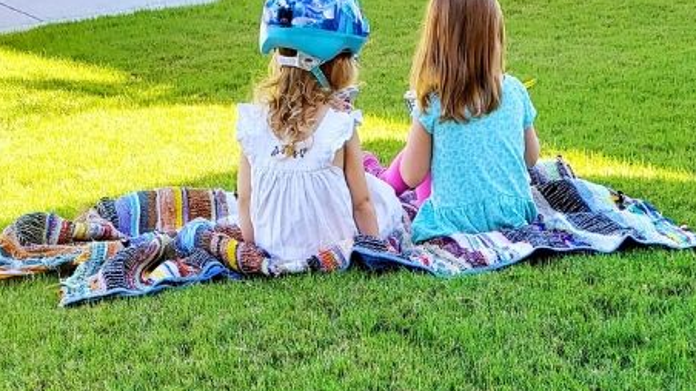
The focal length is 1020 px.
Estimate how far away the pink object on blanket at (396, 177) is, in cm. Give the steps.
Edge pixels: (368, 152), (427, 199)
True size ≈ 37.3 cm
Size in pixels = √((427 - 368)² + (199 - 152)²) = 75 px
Depth = focal length × true size / size in pixels = 1020 × 37.3 / 75 = 507.3 cm
